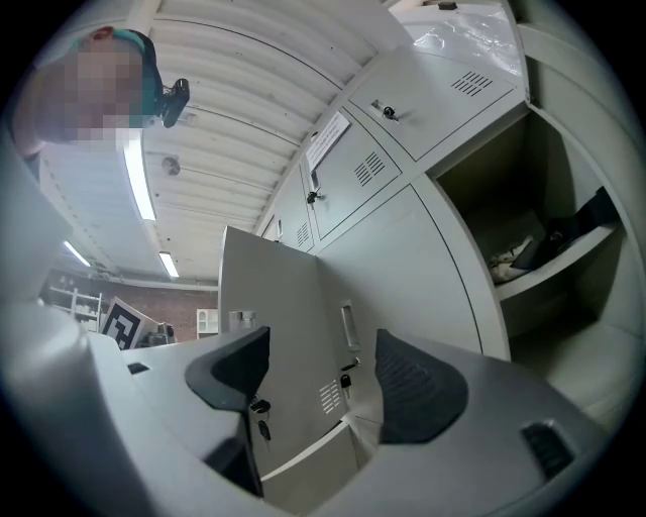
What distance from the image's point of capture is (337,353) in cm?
31.4

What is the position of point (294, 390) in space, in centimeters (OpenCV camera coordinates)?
(-4.8, 22.5, 20.3)

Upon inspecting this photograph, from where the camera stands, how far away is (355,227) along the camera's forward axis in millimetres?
328

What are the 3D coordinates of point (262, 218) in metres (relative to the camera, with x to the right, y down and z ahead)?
(-0.929, -0.572, 2.232)

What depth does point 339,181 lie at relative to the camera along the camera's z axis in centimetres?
38.9

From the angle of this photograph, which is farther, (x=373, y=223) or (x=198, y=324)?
(x=198, y=324)

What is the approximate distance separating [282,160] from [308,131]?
44.9 cm

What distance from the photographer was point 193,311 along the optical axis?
344.3 cm

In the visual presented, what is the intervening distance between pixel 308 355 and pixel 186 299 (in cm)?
514.9

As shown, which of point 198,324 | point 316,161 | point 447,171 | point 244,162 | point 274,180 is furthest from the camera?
point 198,324

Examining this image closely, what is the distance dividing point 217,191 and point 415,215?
7.560 feet

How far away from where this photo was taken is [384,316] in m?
0.248

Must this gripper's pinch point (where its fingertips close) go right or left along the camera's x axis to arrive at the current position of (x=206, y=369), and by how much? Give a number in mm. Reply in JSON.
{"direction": "left", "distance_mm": 33}

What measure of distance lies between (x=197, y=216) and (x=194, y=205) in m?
0.242

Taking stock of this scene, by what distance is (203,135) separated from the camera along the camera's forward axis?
106.0 centimetres

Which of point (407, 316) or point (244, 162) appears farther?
point (244, 162)

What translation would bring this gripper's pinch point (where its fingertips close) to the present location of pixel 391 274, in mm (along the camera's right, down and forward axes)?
(125, -21, 143)

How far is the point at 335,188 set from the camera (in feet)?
1.312

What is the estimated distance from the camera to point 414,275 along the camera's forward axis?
0.217 m

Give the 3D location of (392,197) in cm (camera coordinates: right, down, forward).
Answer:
(13.1, -11.0, 26.4)

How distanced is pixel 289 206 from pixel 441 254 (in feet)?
1.980

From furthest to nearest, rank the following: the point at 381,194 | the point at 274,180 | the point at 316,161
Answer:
the point at 274,180 > the point at 316,161 > the point at 381,194

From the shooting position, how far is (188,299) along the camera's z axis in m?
3.467

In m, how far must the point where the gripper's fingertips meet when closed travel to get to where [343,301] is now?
0.235

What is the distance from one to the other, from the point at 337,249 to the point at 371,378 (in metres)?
0.286

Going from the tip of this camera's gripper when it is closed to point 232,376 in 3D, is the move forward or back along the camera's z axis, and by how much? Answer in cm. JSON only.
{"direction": "back", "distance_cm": 5.8}

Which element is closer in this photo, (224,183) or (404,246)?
(404,246)
